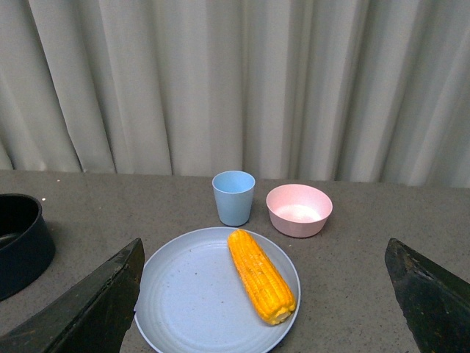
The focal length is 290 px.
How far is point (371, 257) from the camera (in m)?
0.477
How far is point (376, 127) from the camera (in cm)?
62.6
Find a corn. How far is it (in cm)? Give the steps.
Position in the image: (261, 276)
Endpoints: (243, 285), (275, 267)
Span in pixels = sqrt((275 - 243)^2 + (285 - 267)^2) = 37 px
Real span: about 4.8 cm
Distance from the camera = focal length * real span / span in pixels = 290 * 4.8 / 37 = 37.6 cm
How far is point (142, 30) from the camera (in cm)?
54.4
